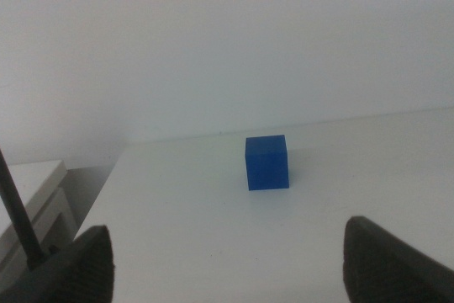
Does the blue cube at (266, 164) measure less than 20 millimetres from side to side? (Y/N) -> N
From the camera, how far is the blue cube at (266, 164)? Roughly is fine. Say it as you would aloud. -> four hundred fifty-seven millimetres
